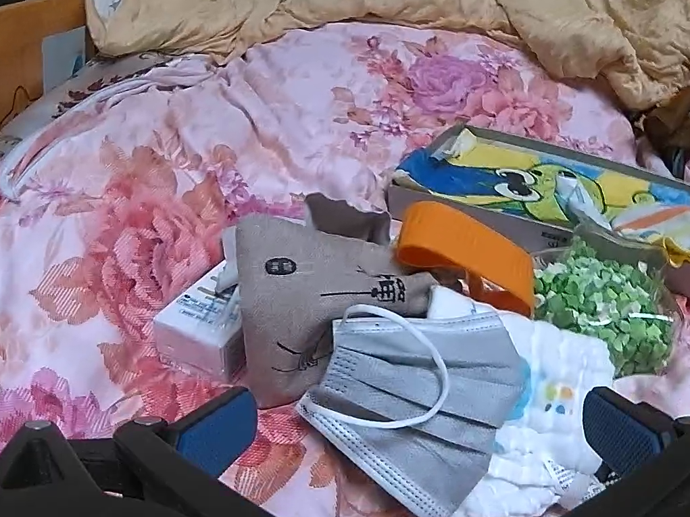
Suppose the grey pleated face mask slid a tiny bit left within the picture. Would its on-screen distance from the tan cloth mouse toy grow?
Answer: no
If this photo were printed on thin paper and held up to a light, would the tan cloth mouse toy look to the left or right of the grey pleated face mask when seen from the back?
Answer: right
